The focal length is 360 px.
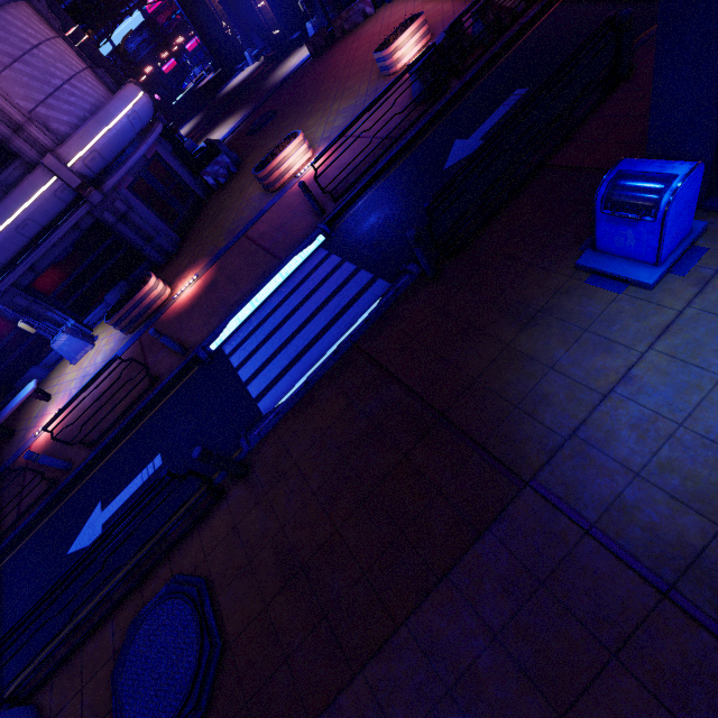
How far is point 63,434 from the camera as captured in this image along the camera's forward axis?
11117mm

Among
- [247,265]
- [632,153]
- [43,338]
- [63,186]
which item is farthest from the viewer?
[43,338]

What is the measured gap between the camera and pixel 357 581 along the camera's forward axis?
454cm

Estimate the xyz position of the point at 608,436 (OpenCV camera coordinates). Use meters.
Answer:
(2.80, 0.87, 4.03)

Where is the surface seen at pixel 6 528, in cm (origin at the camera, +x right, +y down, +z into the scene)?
(-938, 452, 955)

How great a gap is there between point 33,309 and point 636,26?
20.2 meters

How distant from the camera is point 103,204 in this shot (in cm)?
1327

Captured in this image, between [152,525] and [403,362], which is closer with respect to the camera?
[403,362]

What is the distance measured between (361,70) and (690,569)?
19578 millimetres

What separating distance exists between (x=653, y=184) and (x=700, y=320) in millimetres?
1673

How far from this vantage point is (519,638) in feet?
11.5

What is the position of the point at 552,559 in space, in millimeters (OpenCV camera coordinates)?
(1996, 2066, 3703)

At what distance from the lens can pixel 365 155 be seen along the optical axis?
1106cm

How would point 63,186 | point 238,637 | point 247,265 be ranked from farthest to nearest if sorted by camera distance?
point 63,186 → point 247,265 → point 238,637

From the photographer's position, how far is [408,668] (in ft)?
12.5

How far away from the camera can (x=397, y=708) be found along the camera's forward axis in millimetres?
3682

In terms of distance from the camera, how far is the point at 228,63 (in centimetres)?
4162

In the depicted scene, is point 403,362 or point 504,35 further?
point 504,35

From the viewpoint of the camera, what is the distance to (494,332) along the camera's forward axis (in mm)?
5473

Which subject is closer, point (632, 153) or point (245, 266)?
point (632, 153)

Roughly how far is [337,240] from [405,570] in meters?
7.84

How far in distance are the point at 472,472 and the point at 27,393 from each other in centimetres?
1542

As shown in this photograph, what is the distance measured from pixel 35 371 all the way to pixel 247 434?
44.1ft
